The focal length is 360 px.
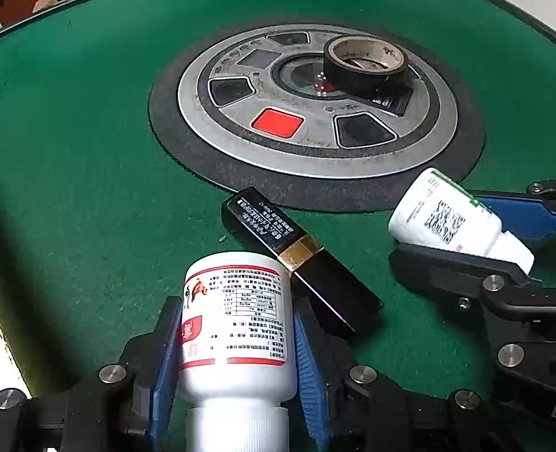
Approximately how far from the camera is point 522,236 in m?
0.127

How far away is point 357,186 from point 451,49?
217mm

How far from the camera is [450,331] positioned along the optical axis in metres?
0.129

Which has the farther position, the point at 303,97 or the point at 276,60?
the point at 276,60

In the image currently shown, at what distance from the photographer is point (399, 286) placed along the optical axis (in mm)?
141

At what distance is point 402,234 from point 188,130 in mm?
134

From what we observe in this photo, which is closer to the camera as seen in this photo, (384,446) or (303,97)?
(384,446)

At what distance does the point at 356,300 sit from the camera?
12.3cm

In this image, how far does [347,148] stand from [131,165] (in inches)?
4.69

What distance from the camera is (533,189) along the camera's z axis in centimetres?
12.1

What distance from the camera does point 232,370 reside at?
8.8 cm

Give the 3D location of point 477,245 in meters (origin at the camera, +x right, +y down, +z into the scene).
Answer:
(0.074, 0.007, 0.116)

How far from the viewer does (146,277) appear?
14.4 cm

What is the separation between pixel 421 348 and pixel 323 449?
0.070 meters

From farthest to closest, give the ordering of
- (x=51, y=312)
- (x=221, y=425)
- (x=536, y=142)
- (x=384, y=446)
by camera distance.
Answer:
(x=536, y=142) → (x=51, y=312) → (x=221, y=425) → (x=384, y=446)

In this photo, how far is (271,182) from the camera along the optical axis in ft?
0.573

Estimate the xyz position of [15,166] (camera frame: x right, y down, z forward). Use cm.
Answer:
(-17.5, -4.1, 19.0)

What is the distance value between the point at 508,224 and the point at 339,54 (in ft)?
0.557

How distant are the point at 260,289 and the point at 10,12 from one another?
7.794 ft

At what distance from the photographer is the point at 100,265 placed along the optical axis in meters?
0.147

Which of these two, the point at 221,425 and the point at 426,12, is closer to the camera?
the point at 221,425

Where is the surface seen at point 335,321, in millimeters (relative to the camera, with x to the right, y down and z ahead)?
(21, 33, 120)

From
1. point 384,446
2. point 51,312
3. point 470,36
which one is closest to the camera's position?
point 384,446
